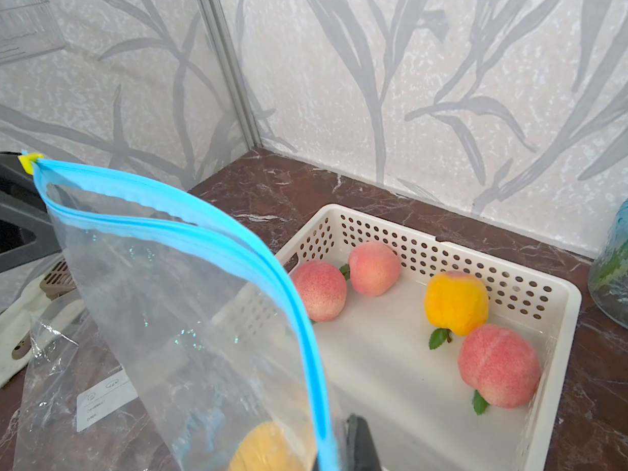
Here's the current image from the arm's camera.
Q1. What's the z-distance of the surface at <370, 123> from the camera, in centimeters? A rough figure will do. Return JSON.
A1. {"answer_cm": 65}

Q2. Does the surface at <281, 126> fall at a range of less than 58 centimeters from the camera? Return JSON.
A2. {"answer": false}

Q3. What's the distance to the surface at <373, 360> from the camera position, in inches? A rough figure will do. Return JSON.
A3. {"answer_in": 16}

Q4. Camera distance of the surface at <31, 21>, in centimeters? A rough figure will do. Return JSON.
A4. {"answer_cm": 58}

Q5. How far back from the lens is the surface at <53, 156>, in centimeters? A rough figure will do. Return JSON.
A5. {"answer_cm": 66}

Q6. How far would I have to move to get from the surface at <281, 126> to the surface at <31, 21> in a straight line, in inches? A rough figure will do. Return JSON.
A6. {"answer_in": 18}

